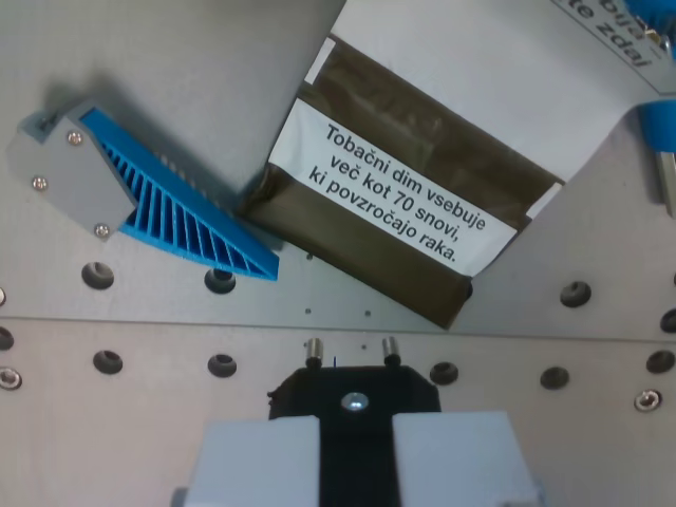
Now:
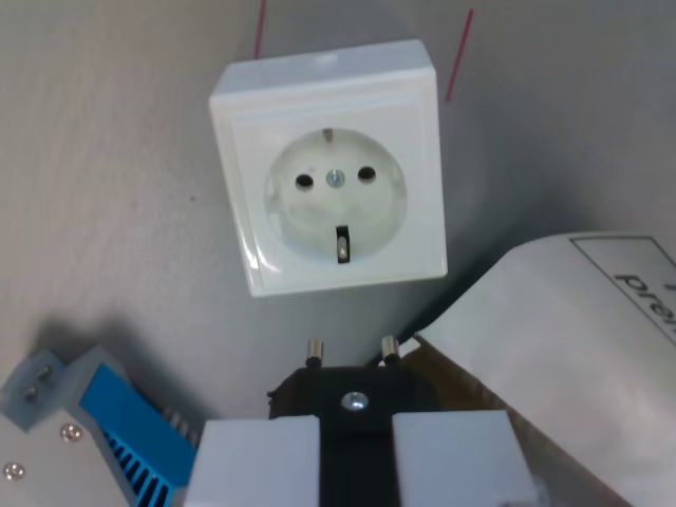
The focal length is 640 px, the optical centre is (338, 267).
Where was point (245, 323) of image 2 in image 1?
[200, 59]
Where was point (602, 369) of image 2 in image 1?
[485, 37]
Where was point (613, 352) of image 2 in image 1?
[488, 15]
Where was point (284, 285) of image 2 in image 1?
out of view
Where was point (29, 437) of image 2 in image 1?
[44, 148]
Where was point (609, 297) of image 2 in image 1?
out of view
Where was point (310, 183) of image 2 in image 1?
out of view
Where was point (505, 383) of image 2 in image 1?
[413, 71]
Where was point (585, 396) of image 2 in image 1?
[480, 70]
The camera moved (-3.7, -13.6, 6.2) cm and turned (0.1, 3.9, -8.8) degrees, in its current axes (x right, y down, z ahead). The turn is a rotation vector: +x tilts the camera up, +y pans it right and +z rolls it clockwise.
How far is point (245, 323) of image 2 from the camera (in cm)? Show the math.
Same point in image 1: (200, 59)
Lens distortion: small
Corrected for the turn = (200, 59) rotated by (-0.1, -3.9, 8.8) degrees = (188, 35)
Disparity in y = 35 - 323 = -288 px
Pixels from centre = 35 - 267 = -232 px
Depth = (focal length * move down - pixels from centre * move ahead) / disparity = (640 * (-13.6) - (-232) * 6.2) / (-288) = (-8704 - (-1438.4)) / (-288) = -7265.6 / (-288) = 25.2 cm
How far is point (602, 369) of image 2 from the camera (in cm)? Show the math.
Same point in image 1: (485, 37)
Lens distortion: small
Corrected for the turn = (485, 37) rotated by (-0.1, -3.9, 8.8) degrees = (473, 63)
Disparity in y = 63 - 369 = -306 px
Pixels from centre = 63 - 267 = -204 px
Depth = (focal length * move down - pixels from centre * move ahead) / disparity = (640 * (-13.6) - (-204) * 6.2) / (-306) = (-8704 - (-1264.8)) / (-306) = -7439.2 / (-306) = 24.3 cm
